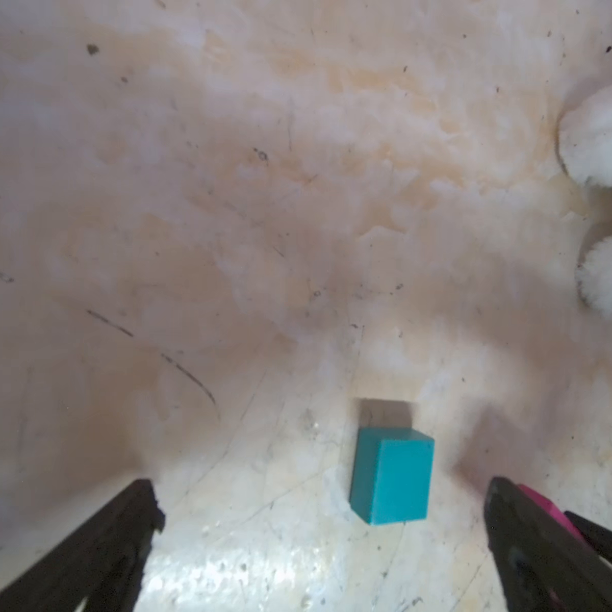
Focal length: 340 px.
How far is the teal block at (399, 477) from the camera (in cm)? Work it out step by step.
Physical size ≈ 3.2 cm
Edge pixels: (352, 472), (430, 481)
Size in pixels = sqrt((430 - 352)^2 + (481 - 472)^2) = 79 px
Depth = focal length * physical size / size in pixels = 340 * 3.2 / 79 = 13.8 cm
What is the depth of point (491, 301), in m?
0.178
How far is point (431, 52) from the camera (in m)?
0.161
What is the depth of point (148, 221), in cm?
10.7
